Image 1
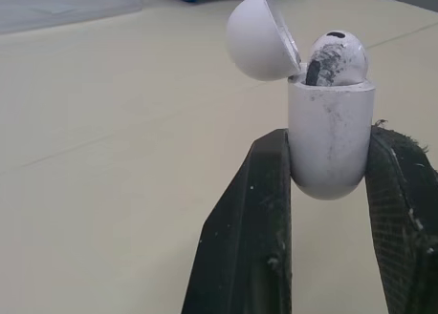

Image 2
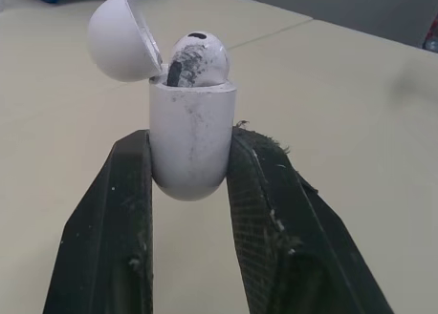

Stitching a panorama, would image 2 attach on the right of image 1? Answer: yes
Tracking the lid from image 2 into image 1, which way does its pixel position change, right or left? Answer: right
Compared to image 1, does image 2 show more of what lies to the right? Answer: yes
